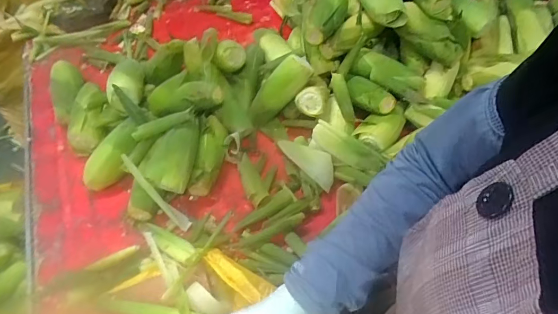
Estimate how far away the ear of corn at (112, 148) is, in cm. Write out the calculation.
Edge pixels: (137, 125), (85, 185)
Physical size ≈ 16.4 cm
Size in pixels = sqrt((137 - 85)^2 + (185 - 125)^2) = 79 px
Focal length ≈ 370 px
Distance = focal length * physical size / size in pixels = 370 * 16.4 / 79 = 76.8 cm
